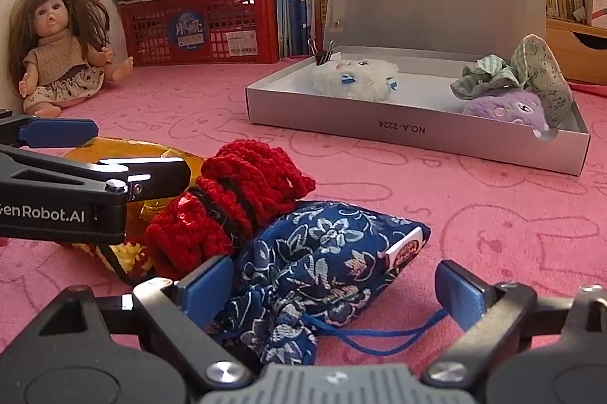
- Where along the depth axis is the doll at (x=59, y=57), counting from the camera, in cm? Number only.
= 48.3
- How much is the width of the blue floral pouch at (x=317, y=264), in cm? Number only.
= 4.9
- Given the blue floral pouch at (x=317, y=264) and the grey box at (x=422, y=2), return the one farther from the camera.
= grey box
